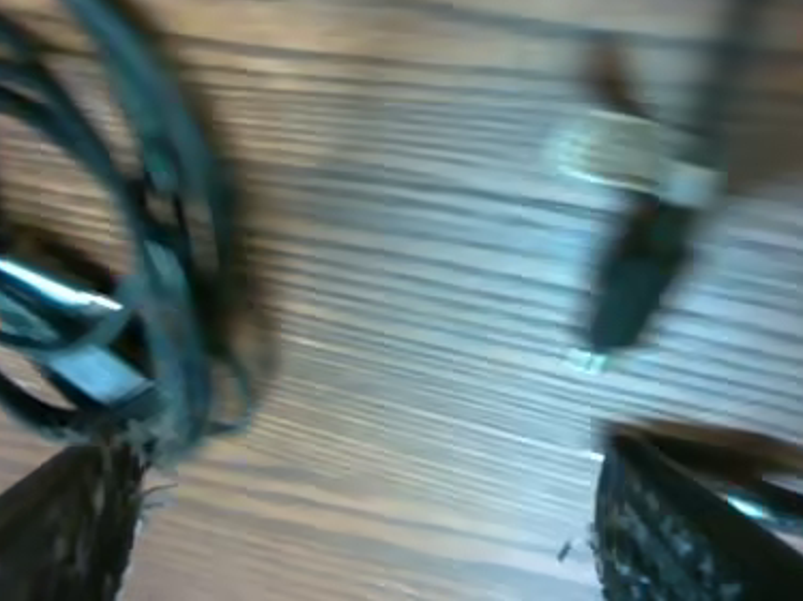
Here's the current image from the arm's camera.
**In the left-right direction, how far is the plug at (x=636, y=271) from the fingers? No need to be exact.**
Right 4 cm.

